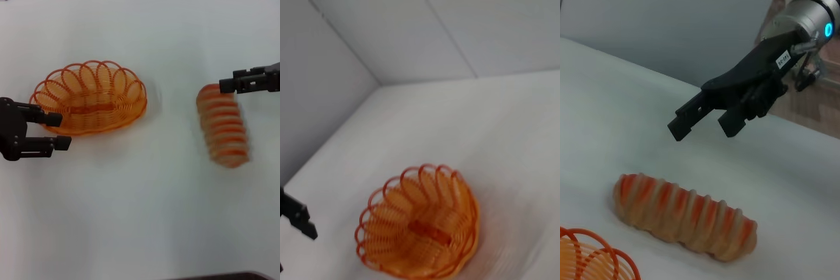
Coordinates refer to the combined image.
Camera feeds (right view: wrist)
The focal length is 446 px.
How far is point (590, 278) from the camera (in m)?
0.31
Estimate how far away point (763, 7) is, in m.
0.77
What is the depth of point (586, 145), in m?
0.52
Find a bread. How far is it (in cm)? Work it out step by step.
Location: (685, 217)
Edge pixels: (613, 192), (756, 243)
Apparent size = √((756 - 613)² + (243 - 192)²) = 152 px
Actual size ≈ 13.7 cm
Distance = focal length · actual size / apparent size = 446 · 13.7 / 152 = 40.2 cm
